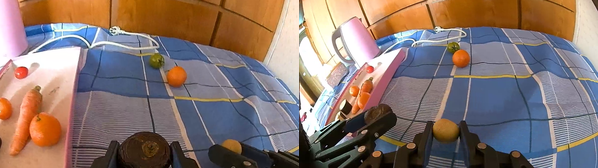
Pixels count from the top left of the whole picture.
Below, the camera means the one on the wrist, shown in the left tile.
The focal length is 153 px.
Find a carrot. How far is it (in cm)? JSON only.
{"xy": [27, 118], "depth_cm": 14.9}
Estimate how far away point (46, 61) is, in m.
0.278
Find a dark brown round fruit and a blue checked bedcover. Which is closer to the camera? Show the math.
Dark brown round fruit: at (144, 157), depth ≈ 10.3 cm
Blue checked bedcover: at (207, 110), depth ≈ 24.4 cm
Comparison: 10.3 < 24.4
Closer: dark brown round fruit
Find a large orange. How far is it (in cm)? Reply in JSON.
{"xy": [45, 129], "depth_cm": 13.7}
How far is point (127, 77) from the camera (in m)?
0.283
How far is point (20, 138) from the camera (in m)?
0.133
